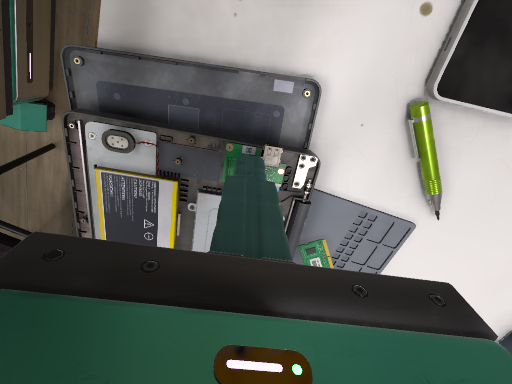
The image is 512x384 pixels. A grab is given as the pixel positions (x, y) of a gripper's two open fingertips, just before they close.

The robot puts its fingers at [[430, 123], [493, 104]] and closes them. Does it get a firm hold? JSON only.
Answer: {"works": false, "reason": "finger_hits_object"}

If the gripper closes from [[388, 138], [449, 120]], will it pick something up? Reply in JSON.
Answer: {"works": true}

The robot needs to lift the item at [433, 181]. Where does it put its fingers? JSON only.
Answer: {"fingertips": [[406, 174], [445, 159]]}

